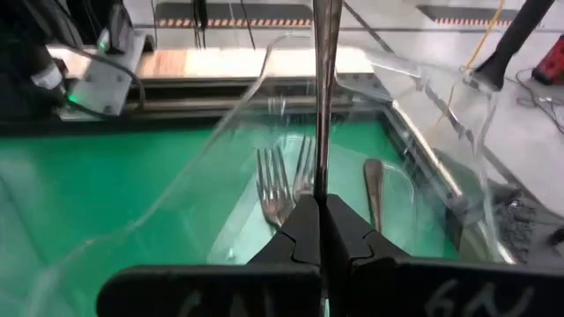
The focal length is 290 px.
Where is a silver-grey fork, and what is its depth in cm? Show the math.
Location: (273, 187)
Edges: (257, 191), (288, 184)
Apparent size = sqrt((288 - 257)**2 + (191 - 184)**2) = 32 px
Physical size ~ 2.9 cm
Depth = focal length * physical size / apparent size = 290 * 2.9 / 32 = 26.3 cm
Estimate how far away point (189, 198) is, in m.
0.246
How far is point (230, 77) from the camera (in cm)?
34.5
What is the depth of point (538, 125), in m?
1.997
